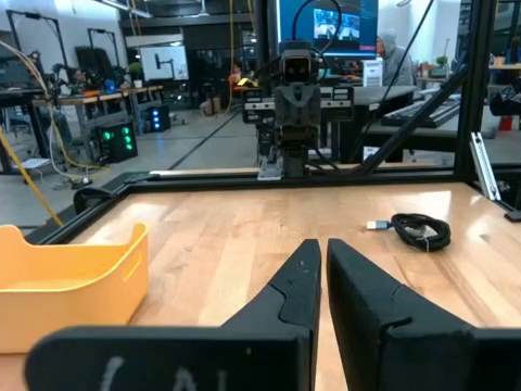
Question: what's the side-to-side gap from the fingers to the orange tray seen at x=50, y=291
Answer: Close to 20.3 centimeters to the left.

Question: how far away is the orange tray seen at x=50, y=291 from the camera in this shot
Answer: That's 28.1 centimeters.

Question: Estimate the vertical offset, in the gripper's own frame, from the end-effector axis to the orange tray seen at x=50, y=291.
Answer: I'd say 11.1 centimeters down.

